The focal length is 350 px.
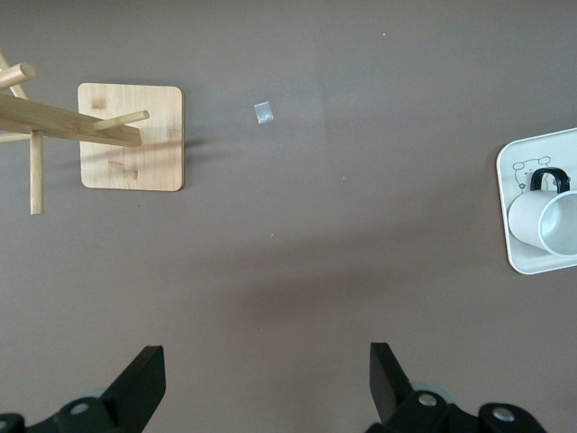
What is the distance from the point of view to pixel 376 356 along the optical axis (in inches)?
5.40

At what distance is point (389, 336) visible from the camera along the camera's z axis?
0.588 metres

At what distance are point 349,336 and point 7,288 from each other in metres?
0.579

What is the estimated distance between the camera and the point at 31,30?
0.524m

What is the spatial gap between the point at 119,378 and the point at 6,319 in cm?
63.8

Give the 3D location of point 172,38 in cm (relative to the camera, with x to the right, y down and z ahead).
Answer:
(-18.0, -27.5, 52.4)

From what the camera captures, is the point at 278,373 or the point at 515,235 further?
the point at 278,373

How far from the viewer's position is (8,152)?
0.550 meters

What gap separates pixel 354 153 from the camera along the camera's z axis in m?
0.547

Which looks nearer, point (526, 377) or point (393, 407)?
point (393, 407)

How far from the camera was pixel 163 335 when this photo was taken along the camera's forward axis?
58.9 cm

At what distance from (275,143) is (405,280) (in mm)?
305

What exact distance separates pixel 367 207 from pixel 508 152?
237 mm

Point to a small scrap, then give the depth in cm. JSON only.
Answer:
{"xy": [262, 114], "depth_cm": 53.9}

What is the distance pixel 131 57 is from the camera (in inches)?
20.81

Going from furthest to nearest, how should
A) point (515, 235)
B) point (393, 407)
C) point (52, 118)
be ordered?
point (515, 235)
point (52, 118)
point (393, 407)

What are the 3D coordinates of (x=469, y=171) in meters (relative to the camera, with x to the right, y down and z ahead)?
(0.282, -0.077, 0.550)

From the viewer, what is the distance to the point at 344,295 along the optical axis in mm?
578
